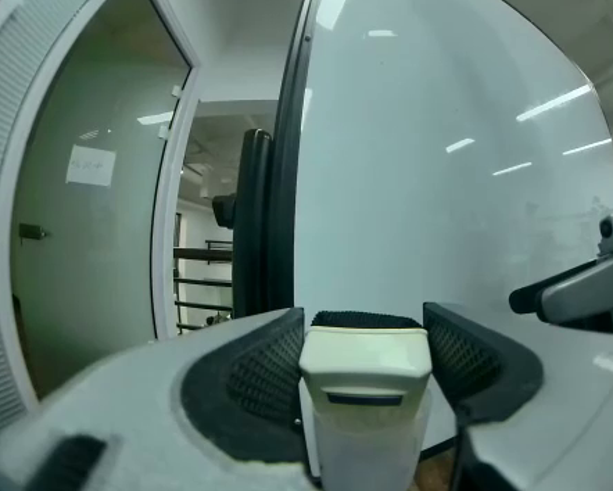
> So how far away from us is the point at 416,384 in this picture in cm? Roughly is fine. Say it as you would aloud.
six centimetres
> Compute the depth of the point at 469,108 in camera coordinates. Answer in cm. Roughly is fine. Say it as you would aloud.
fifteen centimetres
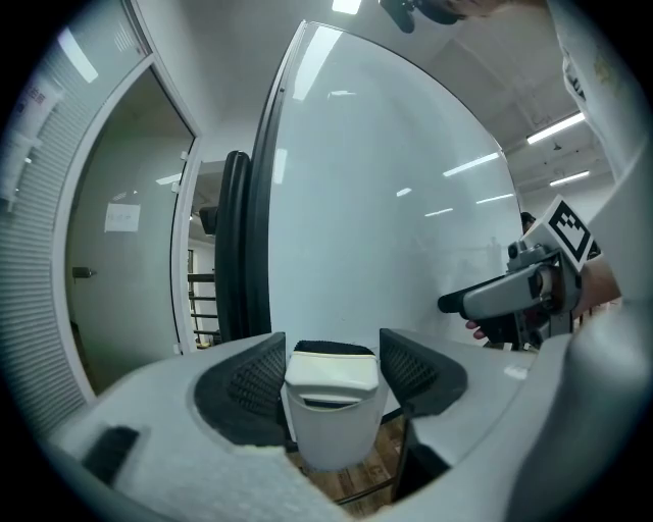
> So how far away from us is the point at 302,294 in this picture in cm? Roughly is fine. Say it as you would aloud.
thirteen centimetres
> Compute the depth of the point at 386,343 in camera coordinates. Answer in cm. Roughly is fine. Say it as you would aloud.
eight centimetres
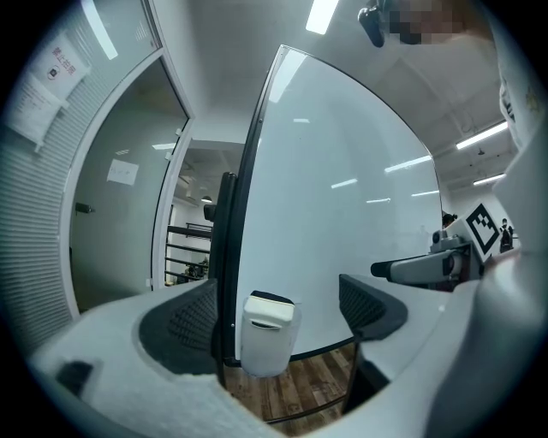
> So how far away from us is the dark-topped eraser at 271,298 in this picture in cm? Roughly is fine. Say it as you would aloud.
fourteen centimetres
> Compute the depth of the point at 370,127 in camera coordinates. Answer in cm. Roughly is fine. Say it as you would aloud.
twenty-eight centimetres
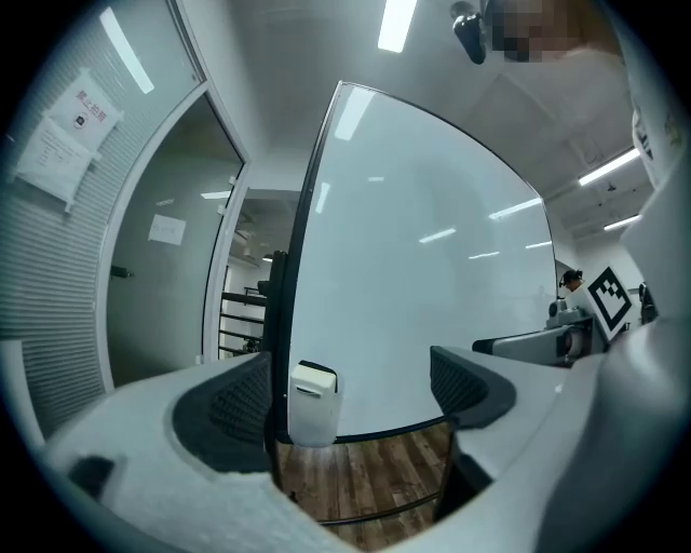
> So how far away from us is the eraser at 314,380 in this picture in cm? Roughly is fine. Say it as you would aloud.
seventeen centimetres
> Compute the depth of the point at 390,407 in camera coordinates. Answer in cm. Roughly is fine. Say it as you would aloud.
twenty-four centimetres
